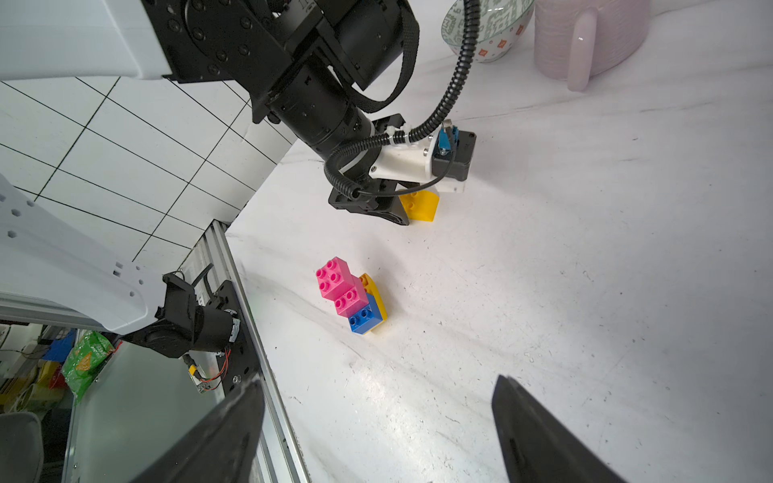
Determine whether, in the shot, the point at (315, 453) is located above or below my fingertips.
below

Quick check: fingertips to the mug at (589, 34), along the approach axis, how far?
23.7 centimeters

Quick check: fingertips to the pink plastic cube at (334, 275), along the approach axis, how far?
18.0 centimeters

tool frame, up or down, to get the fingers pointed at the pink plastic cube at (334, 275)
down

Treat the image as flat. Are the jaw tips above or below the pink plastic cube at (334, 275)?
below

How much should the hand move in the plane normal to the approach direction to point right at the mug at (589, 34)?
right by 19.2 centimeters, up by 13.5 centimeters

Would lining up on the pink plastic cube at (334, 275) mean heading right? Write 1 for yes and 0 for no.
0

